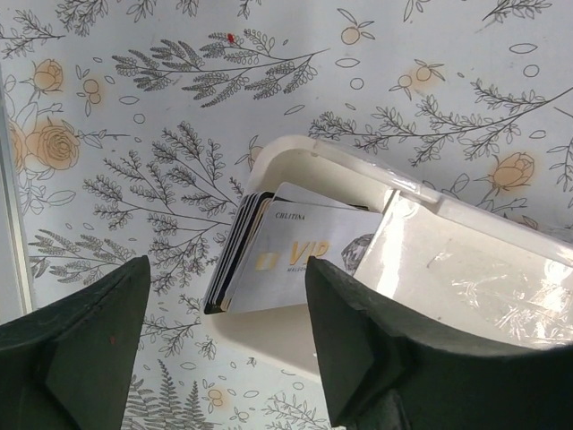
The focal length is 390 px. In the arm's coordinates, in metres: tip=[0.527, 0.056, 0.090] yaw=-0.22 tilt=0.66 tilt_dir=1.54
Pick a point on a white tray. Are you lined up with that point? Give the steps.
White tray: at (508, 284)
Where the gripper would land if lowered straight down: (231, 263)
Error right in the image: about 0.140 m
Error up in the image: about -0.028 m
Image right, in the arm's axes = (cos(yaw), sin(yaw)) = (cos(-0.22), sin(-0.22)) = (0.976, -0.218)
Image up, in the arm's axes = (-sin(yaw), cos(yaw)) = (0.218, 0.976)
Move = error right * image right + error up * image up = 0.140 * (0.976, -0.218) + (-0.028) * (0.218, 0.976) = (0.131, -0.058) m
Target = tip + move = (0.527, 0.056) + (0.131, -0.058) = (0.658, -0.002) m
Distance to move = sqrt(0.131^2 + (-0.058)^2) = 0.143 m
Lined up (within 0.02 m)? 0.143 >= 0.02, so no
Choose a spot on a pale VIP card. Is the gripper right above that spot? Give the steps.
Pale VIP card: at (324, 232)
Where the gripper would land if lowered straight down: (231, 263)
Error right in the image: about 0.038 m
Error up in the image: about 0.007 m
Image right, in the arm's axes = (cos(yaw), sin(yaw)) = (cos(-0.22), sin(-0.22)) = (0.976, -0.218)
Image up, in the arm's axes = (-sin(yaw), cos(yaw)) = (0.218, 0.976)
Move = error right * image right + error up * image up = 0.038 * (0.976, -0.218) + 0.007 * (0.218, 0.976) = (0.039, -0.001) m
Target = tip + move = (0.527, 0.056) + (0.039, -0.001) = (0.566, 0.055) m
Distance to move = sqrt(0.039^2 + (-0.001)^2) = 0.039 m
Lined up (within 0.02 m)? 0.039 >= 0.02, so no
